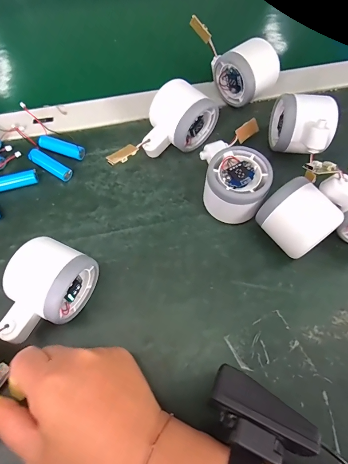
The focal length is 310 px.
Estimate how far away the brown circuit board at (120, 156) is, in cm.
30.4
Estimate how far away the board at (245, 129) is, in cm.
34.1
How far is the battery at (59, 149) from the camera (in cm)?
34.2
